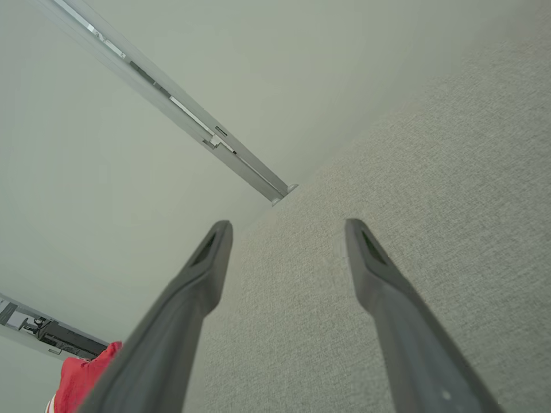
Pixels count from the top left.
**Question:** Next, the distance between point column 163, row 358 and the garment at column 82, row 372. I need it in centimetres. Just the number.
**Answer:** 51.5

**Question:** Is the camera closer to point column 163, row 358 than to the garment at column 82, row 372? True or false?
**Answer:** True.

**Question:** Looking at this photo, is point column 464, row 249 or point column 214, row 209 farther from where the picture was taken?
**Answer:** point column 214, row 209

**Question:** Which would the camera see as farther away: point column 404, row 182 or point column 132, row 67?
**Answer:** point column 132, row 67

